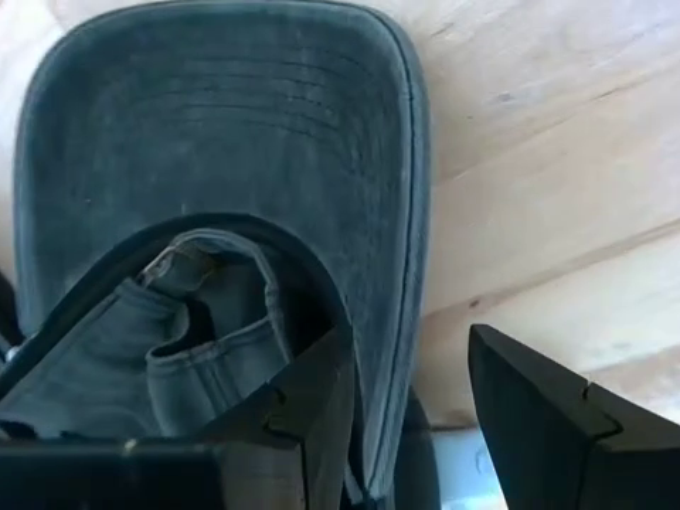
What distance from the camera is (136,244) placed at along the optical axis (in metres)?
0.184

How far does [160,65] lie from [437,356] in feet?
0.508

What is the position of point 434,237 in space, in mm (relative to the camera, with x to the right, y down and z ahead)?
(36, -7, 173)

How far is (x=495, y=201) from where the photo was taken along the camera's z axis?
16.1 centimetres

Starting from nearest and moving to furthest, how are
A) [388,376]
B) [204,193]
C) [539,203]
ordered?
[388,376]
[539,203]
[204,193]

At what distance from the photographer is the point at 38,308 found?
186 millimetres

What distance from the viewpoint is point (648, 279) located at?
15.4cm

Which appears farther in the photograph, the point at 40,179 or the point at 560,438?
the point at 40,179

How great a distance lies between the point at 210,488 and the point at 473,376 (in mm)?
74

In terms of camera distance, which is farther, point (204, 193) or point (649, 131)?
point (204, 193)

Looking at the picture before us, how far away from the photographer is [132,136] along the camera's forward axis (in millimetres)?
177

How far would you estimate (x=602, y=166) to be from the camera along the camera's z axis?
145 millimetres

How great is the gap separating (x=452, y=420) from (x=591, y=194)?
0.376 ft

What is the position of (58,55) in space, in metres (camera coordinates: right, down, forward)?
(-0.096, -0.068, 0.162)

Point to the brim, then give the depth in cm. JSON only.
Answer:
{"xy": [216, 98], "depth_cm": 16.8}

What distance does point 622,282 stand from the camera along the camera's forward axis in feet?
0.514

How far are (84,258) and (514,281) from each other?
16.9cm

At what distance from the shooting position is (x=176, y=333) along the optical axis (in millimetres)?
186
